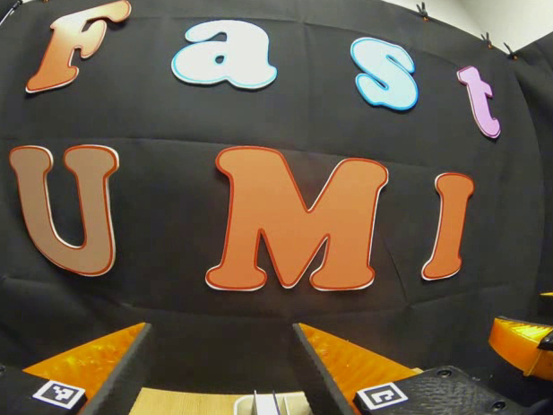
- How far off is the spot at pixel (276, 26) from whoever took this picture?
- Approximately 62.9 cm.
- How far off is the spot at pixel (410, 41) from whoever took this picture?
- Approximately 70.8 cm.
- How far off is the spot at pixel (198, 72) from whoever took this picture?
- Approximately 58.2 cm.
